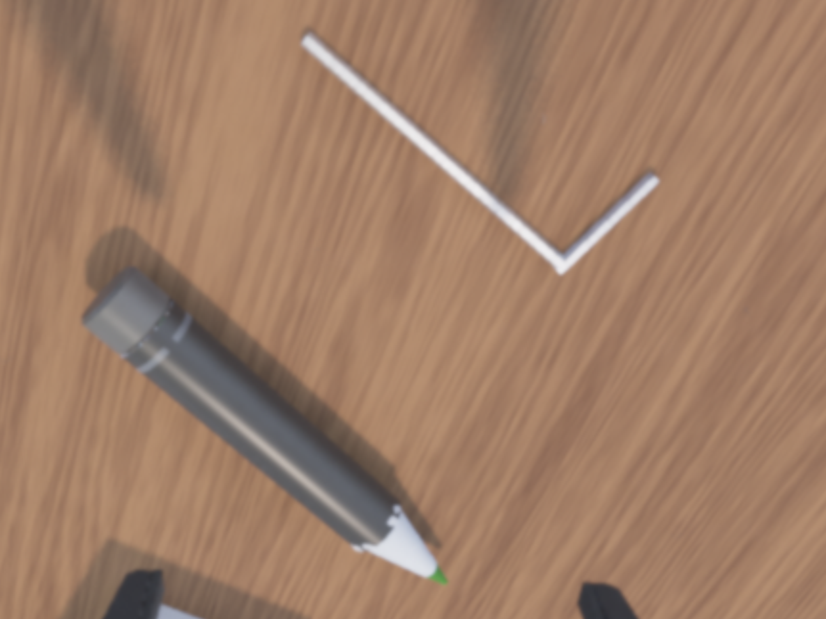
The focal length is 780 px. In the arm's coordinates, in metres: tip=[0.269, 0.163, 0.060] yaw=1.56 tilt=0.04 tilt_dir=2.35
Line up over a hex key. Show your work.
Hex key: at (462, 173)
Where the gripper would land: (350, 363)
Error right in the image ≈ 0.021 m
Error up in the image ≈ 0.049 m
Image right, in the arm's axes = (cos(yaw), sin(yaw)) = (cos(1.56), sin(1.56)) = (0.011, 1.000)
Image up, in the arm's axes = (-sin(yaw), cos(yaw)) = (-1.000, 0.011)
Move = error right × image right + error up × image up = 0.021 × (0.011, 1.000) + 0.049 × (-1.000, 0.011) = (-0.049, 0.022) m
Target = tip + move = (0.269, 0.163) + (-0.049, 0.022) = (0.220, 0.185) m
Distance to move = √((-0.049)² + 0.022²) = 0.054 m
Lined up to begin with (within 0.02 m)? 0.054 ≥ 0.02, so no
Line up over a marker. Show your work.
Marker: at (252, 418)
Where the gripper would land: (350, 363)
Error right in the image ≈ -0.024 m
Error up in the image ≈ -0.005 m
Image right, in the arm's axes = (cos(yaw), sin(yaw)) = (cos(1.56), sin(1.56)) = (0.011, 1.000)
Image up, in the arm's axes = (-sin(yaw), cos(yaw)) = (-1.000, 0.011)
Move = error right × image right + error up × image up = -0.024 × (0.011, 1.000) + (-0.005) × (-1.000, 0.011) = (0.005, -0.024) m
Target = tip + move = (0.269, 0.163) + (0.005, -0.024) = (0.274, 0.139) m
Distance to move = √(0.005² + (-0.024)²) = 0.025 m
Lined up to begin with (within 0.02 m)? 0.025 ≥ 0.02, so no
